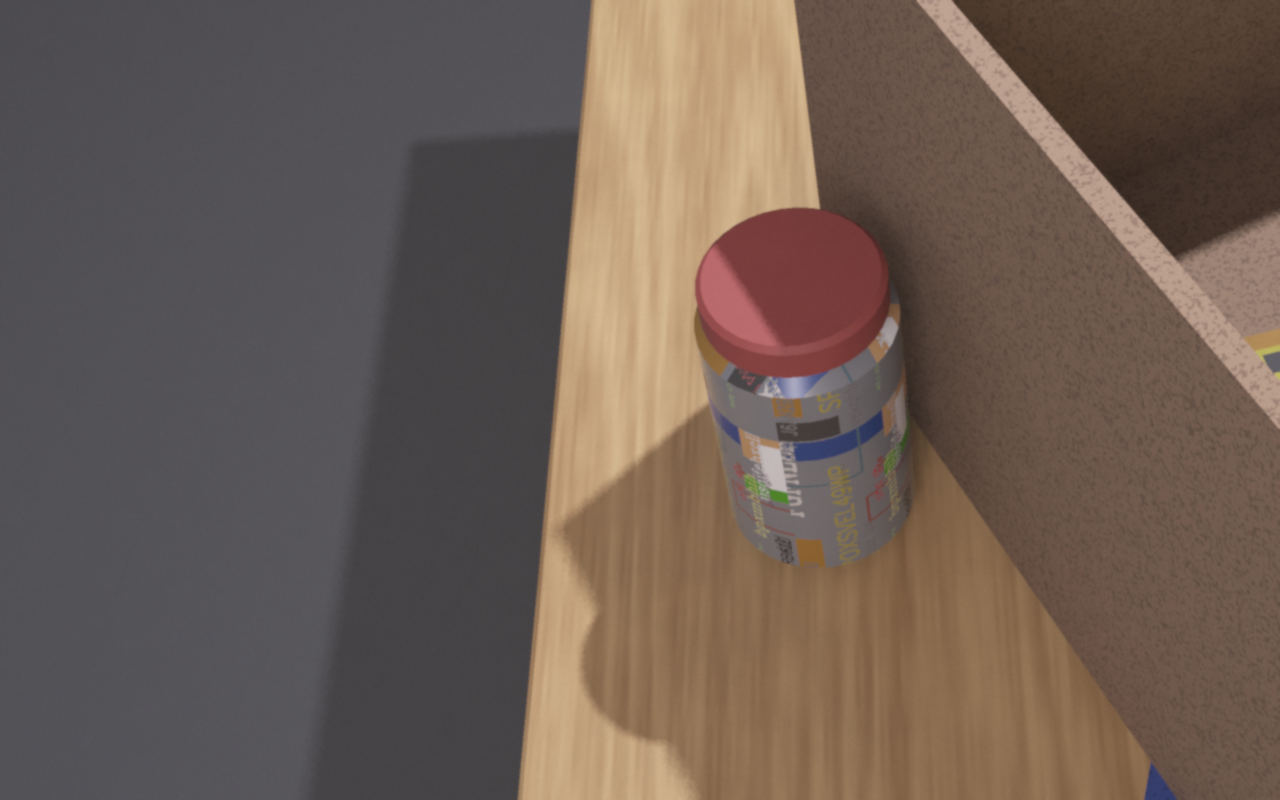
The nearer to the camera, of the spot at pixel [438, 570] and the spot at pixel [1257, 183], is the spot at pixel [1257, 183].
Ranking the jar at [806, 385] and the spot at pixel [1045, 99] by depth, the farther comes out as the spot at pixel [1045, 99].
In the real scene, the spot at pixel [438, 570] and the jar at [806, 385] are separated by 107.8 centimeters, point to point.
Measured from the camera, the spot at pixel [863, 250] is 63.9 centimeters away.
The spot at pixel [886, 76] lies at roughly 61.3 centimeters from the camera.
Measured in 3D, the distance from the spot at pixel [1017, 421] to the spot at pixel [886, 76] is 11.4 centimeters.
